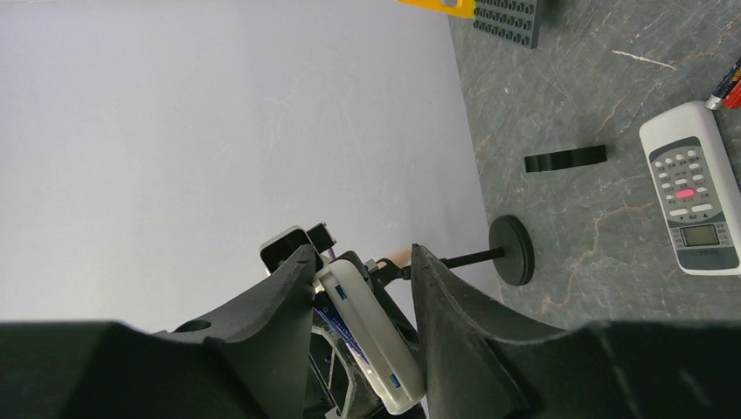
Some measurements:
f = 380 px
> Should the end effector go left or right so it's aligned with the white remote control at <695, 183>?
right
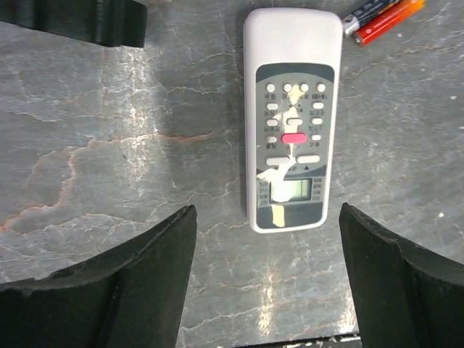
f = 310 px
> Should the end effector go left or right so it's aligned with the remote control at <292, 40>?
right
